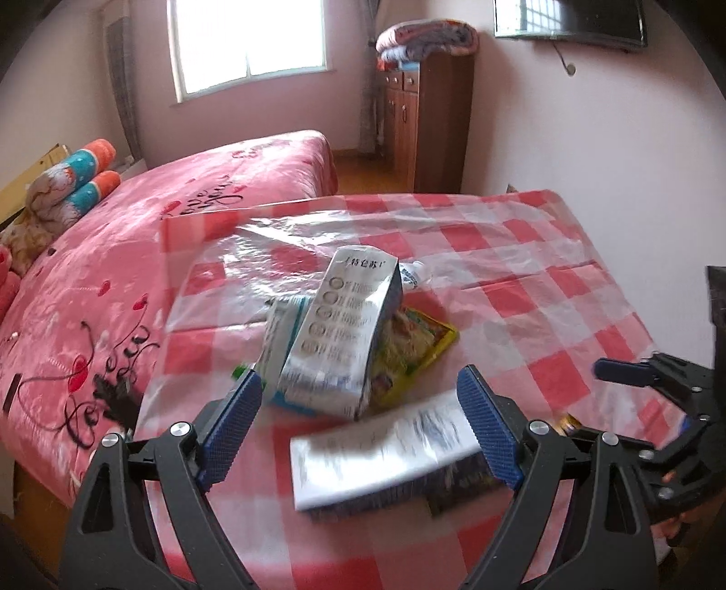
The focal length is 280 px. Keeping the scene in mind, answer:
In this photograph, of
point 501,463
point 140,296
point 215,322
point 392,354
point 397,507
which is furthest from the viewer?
point 140,296

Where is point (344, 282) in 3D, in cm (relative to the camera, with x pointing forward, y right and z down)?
(20.9, -1.1, -1.0)

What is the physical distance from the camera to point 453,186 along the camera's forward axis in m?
1.524

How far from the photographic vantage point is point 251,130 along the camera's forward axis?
200.4cm

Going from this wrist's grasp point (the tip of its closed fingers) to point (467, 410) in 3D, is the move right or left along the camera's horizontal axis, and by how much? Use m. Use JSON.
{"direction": "right", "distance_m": 0.044}

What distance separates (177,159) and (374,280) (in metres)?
2.823

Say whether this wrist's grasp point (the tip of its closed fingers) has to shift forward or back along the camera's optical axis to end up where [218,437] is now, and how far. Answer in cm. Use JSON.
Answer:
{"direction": "back", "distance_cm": 6.1}

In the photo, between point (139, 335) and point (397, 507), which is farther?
point (139, 335)

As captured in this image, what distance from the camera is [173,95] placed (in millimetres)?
1588

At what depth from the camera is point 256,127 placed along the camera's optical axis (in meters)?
1.997

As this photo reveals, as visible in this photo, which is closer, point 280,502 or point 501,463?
point 501,463

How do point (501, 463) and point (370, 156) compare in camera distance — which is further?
point (370, 156)

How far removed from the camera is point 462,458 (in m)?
0.129

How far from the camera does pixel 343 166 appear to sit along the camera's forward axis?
2104 millimetres

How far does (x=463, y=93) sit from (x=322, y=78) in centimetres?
133.0

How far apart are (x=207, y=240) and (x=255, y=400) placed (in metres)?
0.341

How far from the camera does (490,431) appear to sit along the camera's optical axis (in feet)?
0.254

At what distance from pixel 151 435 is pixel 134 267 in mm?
545

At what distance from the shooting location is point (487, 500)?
0.465 feet

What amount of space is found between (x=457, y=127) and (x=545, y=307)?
1399 millimetres

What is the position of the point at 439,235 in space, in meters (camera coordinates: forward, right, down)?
(0.351, 0.106, -0.080)

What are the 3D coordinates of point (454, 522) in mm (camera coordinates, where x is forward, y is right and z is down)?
(134, 65, 154)

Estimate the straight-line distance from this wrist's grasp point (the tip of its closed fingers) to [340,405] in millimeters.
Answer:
49

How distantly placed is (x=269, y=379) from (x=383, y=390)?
8.6 cm

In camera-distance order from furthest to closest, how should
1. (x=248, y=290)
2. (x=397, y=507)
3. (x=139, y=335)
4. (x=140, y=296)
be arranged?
(x=140, y=296), (x=139, y=335), (x=248, y=290), (x=397, y=507)

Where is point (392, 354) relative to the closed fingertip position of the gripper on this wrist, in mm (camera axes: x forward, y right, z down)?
(79, 26, 10)

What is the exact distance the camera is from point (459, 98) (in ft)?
3.685
